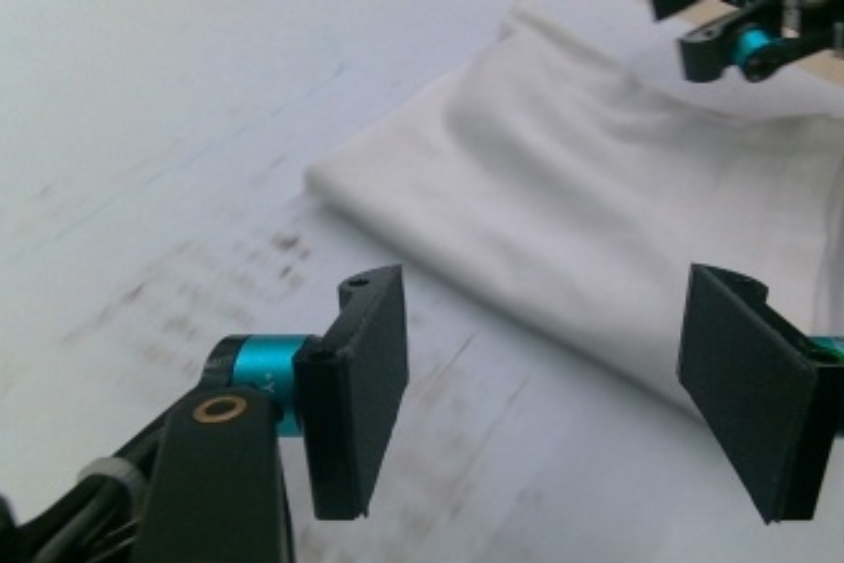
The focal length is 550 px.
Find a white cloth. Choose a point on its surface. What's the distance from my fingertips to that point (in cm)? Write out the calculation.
Where the fingertips would meet: pixel (544, 337), depth ≈ 11.4 cm
White cloth: pixel (546, 179), depth ≈ 22.3 cm
Ahead = object depth − fingertip depth = 22.3 − 11.4 = 10.9 cm
Right of the fingertips ≈ 1.0 cm
Down from the fingertips ≈ -5.7 cm
Total distance = √(ahead² + right² + down²) = √(10.9² + 1.0² + (-5.7)²) = 12.3 cm
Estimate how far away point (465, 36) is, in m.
0.316
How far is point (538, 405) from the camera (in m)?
0.174
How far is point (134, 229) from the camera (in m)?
0.191
